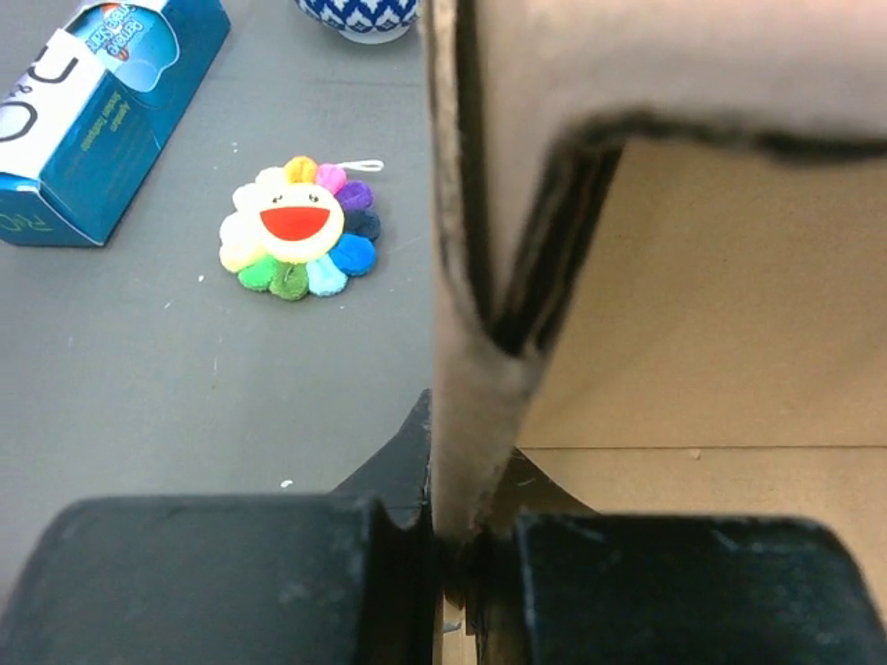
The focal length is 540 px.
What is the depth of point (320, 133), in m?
0.294
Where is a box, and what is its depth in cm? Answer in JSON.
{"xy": [90, 114], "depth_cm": 24.5}
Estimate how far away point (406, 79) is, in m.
0.318
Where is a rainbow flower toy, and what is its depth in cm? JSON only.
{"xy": [302, 229], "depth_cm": 23.7}
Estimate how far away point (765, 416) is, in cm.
17.6
